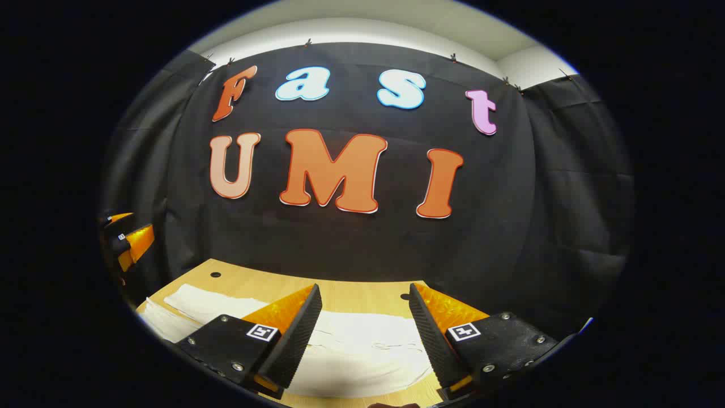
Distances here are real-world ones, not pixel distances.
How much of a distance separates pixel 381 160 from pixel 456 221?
1.441 feet

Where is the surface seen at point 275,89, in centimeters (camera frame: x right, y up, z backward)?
(-36.6, 55.8, -52.8)

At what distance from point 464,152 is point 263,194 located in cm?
84.3

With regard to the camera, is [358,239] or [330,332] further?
[358,239]

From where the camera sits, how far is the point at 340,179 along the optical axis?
2.060 feet

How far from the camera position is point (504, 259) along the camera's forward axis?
2.525 feet

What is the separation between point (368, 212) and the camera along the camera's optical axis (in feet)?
2.181

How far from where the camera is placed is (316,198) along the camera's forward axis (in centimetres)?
63.3

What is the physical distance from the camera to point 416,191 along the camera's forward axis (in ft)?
2.202

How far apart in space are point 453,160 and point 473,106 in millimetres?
367

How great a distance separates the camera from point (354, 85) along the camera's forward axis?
56.4cm

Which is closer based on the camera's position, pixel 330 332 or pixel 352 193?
pixel 330 332

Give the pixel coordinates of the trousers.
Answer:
(362,351)

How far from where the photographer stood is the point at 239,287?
501mm

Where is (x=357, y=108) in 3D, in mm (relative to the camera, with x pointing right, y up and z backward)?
(-25, 426, -586)

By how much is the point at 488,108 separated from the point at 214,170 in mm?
1313

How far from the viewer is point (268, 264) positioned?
0.664 m
